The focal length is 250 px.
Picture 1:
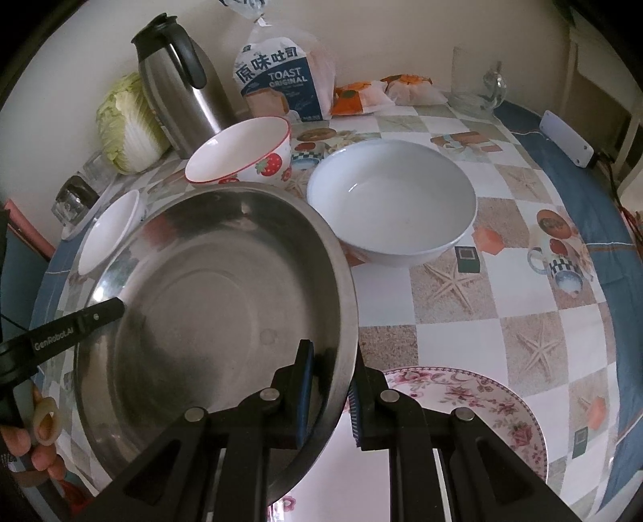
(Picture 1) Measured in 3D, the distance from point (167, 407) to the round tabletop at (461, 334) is 21 centimeters.
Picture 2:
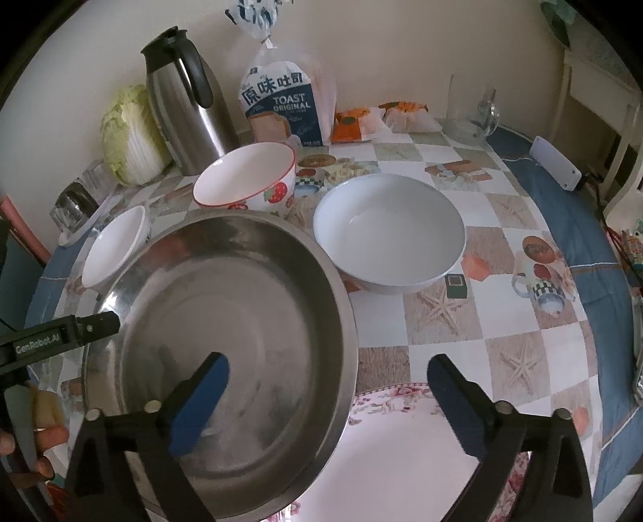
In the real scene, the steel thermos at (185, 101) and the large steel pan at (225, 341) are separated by 37 centimeters, point to point.
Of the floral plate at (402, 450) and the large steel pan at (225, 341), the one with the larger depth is the large steel pan.
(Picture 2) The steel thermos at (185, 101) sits 26 centimeters from the camera.
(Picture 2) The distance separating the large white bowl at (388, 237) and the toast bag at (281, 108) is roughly 26 centimeters.
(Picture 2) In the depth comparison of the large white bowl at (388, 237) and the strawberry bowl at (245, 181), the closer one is the large white bowl.
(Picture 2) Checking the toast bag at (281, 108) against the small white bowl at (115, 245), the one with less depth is the small white bowl.
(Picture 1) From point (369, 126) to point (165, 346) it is 34 centimeters.
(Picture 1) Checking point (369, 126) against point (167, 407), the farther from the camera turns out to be point (369, 126).
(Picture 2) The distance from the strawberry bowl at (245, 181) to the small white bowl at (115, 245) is 20 centimeters.
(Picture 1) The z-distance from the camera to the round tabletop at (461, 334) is 15 centimeters.
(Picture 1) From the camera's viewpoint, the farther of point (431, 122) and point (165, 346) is point (431, 122).
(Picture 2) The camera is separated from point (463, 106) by 29 centimeters.
